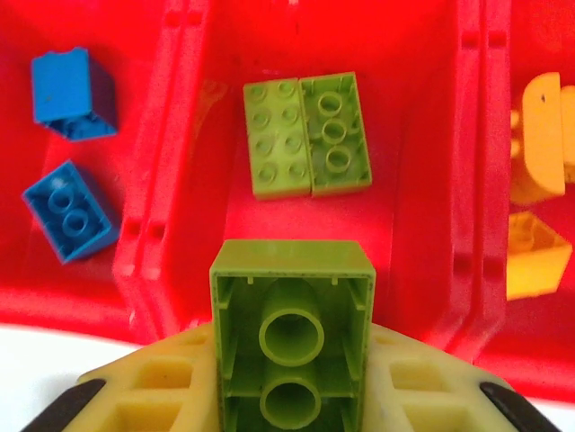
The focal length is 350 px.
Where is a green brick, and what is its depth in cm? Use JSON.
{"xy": [292, 301], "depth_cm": 6.9}
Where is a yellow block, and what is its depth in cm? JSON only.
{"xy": [537, 252], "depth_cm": 17.1}
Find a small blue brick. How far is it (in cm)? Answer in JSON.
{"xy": [81, 224], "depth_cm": 20.0}
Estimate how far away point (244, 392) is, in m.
0.072
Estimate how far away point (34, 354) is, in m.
0.213
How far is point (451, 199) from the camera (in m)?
0.131
